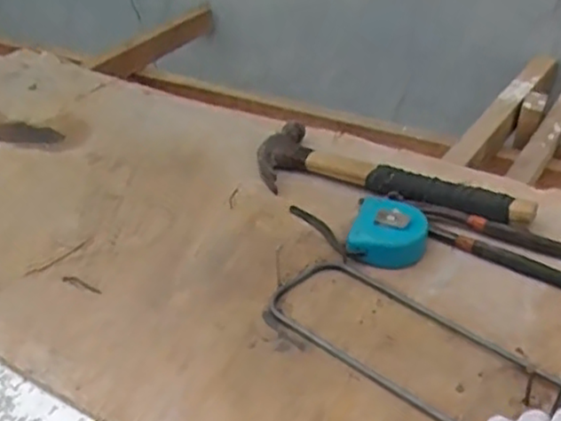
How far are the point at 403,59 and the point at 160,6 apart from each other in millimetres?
677

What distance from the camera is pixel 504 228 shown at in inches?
29.15

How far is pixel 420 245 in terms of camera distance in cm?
71.4

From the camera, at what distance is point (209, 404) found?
1.901 feet

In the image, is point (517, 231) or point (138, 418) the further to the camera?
point (517, 231)

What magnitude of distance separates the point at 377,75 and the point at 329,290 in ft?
3.172

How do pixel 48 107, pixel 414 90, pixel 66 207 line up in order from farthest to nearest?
pixel 414 90 > pixel 48 107 > pixel 66 207

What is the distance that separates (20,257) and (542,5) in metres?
1.188

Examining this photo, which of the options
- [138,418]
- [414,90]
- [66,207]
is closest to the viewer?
[138,418]

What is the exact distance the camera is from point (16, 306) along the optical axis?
679mm

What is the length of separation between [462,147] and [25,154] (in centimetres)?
64.2

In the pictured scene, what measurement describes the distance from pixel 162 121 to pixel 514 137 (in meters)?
0.602

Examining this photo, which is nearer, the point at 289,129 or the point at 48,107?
the point at 289,129

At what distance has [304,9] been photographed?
1.592 metres

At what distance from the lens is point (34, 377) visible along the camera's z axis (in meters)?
0.614

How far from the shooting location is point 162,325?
649 millimetres

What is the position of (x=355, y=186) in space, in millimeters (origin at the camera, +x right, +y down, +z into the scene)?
(90, -28, 822)

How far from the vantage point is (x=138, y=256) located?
747 millimetres

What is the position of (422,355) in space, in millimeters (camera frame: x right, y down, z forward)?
(128, 130, 616)

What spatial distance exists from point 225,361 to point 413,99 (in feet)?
3.487

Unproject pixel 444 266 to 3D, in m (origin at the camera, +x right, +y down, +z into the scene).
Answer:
(0.169, 0.058, 0.710)

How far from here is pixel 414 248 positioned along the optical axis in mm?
710

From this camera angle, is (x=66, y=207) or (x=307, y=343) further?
(x=66, y=207)
